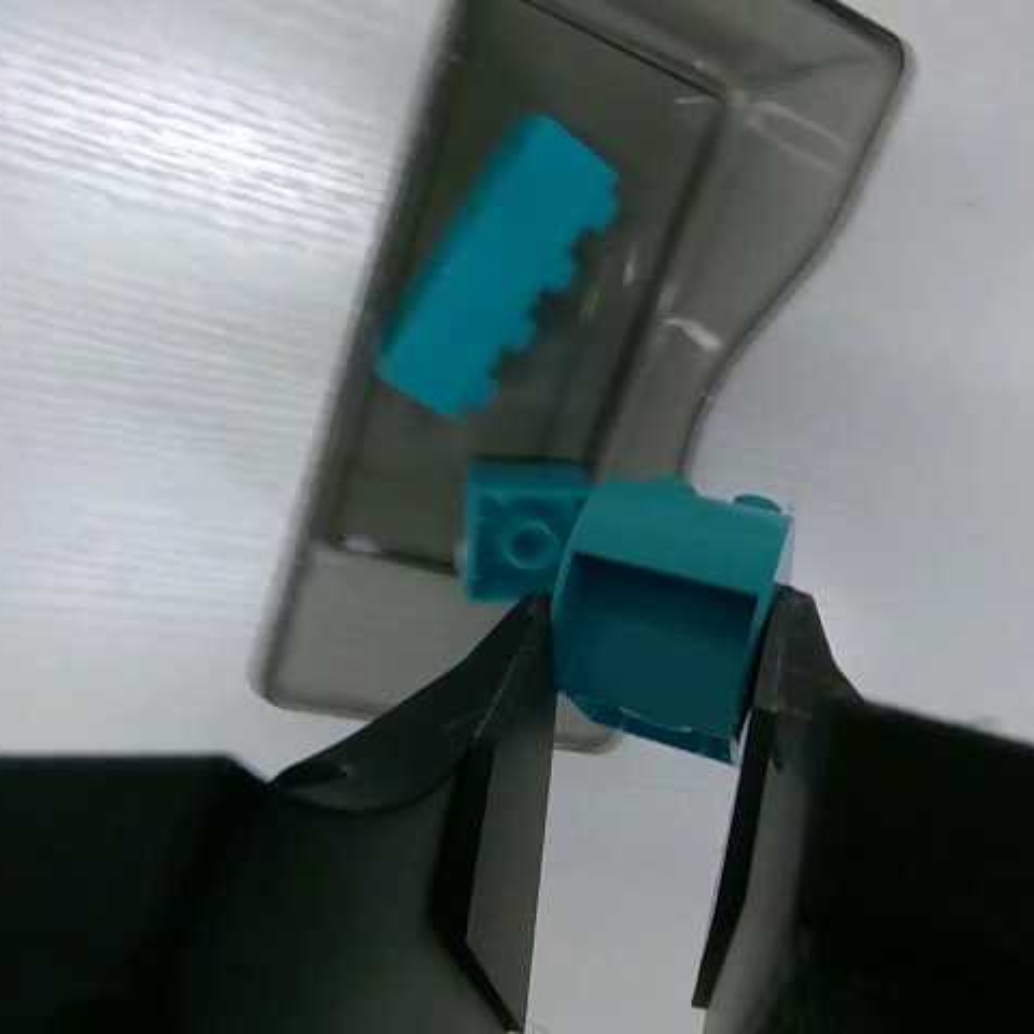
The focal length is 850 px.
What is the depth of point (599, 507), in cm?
13.9
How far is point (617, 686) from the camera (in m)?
0.134
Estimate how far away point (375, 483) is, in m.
0.225
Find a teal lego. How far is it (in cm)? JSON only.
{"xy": [541, 194], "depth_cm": 17.6}
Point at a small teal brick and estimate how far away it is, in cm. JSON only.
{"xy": [522, 505], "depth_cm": 21.1}
